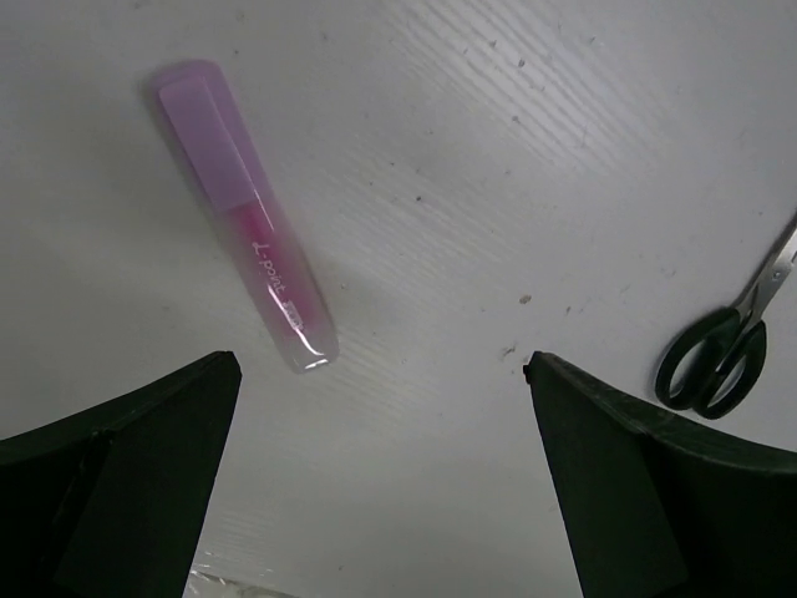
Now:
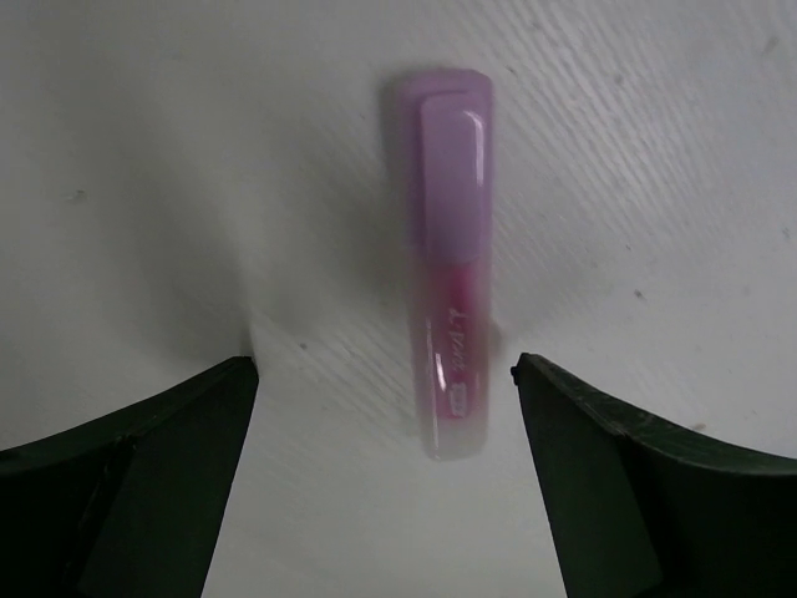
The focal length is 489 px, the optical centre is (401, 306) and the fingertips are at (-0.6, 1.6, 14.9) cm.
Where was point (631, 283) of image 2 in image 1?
[410, 191]
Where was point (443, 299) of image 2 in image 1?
[246, 238]
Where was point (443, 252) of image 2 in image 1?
[224, 201]
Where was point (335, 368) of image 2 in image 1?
[199, 320]
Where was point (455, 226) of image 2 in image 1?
[228, 178]
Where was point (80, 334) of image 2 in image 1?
out of view
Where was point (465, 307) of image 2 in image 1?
[263, 239]
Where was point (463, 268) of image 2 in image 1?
[248, 209]
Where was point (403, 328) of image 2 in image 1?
[234, 272]
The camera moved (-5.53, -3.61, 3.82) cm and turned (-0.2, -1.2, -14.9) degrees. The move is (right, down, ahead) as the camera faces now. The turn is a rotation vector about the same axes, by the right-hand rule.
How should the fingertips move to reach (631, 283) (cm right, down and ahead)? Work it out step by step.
In image 1: (410, 191)
Lens distortion: small
Corrected for the turn = (410, 191) rotated by (0.2, 1.2, 14.9) degrees = (450, 197)
Shift in x = 450 − 631 = -181 px
Pixels from centre = 450 − 401 = 49 px
Depth = (focal length × move right − pixels from centre × move ahead) / shift = (489 × (-5.53) − 49 × 3.82) / (-181) = (-2704.17 − 187.18) / (-181) = -2891.35 / (-181) = 16.0 cm
Right of the camera = (x − centre x) × depth / focal length = (631 − 401) × 16.0 / 489 = 7.5 cm
Down from the camera = (y − centre y) × depth / focal length = (283 − 306) × 16.0 / 489 = -0.8 cm
Offset = (right, down, depth) − fingertips = (7.5, -0.8, 16.0) − (-0.6, 1.6, 14.9) = (8.1, -2.4, 1.1) cm
Between the fingers? no
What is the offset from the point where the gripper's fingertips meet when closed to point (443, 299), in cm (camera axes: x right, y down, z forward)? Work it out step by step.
In image 1: (246, 238)
Lens distortion: small
Corrected for the turn = (246, 238) rotated by (0.2, 1.2, 14.9) degrees = (280, 201)
Shift in x = 280 − 443 = -163 px
Pixels from centre = 280 − 401 = -121 px
Depth = (focal length × move right − pixels from centre × move ahead) / shift = (489 × (-5.53) − (-121) × 3.82) / (-163) = (-2704.17 − (-462.22)) / (-163) = -2241.95 / (-163) = 13.8 cm
Right of the camera = (x − centre x) × depth / focal length = (443 − 401) × 13.8 / 489 = 1.2 cm
Down from the camera = (y − centre y) × depth / focal length = (299 − 306) × 13.8 / 489 = -0.2 cm
Offset = (right, down, depth) − fingertips = (1.2, -0.2, 13.8) − (-0.6, 1.6, 14.9) = (1.8, -1.8, -1.1) cm
Between the fingers? no
